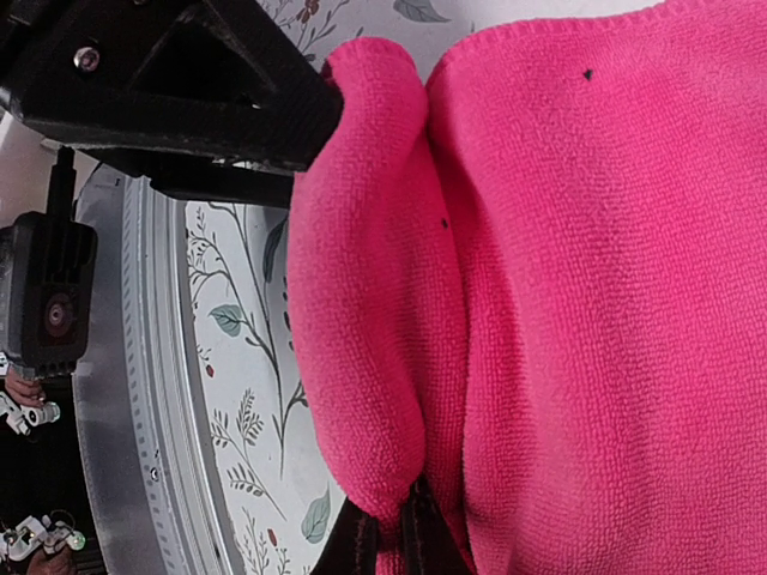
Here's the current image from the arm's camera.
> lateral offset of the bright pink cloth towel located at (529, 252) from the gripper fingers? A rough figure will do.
3 cm right.
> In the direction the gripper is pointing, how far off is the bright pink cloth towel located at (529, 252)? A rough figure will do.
2 cm.
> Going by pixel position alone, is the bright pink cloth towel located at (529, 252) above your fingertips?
Yes.
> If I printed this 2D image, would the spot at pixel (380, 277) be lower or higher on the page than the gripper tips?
Higher.
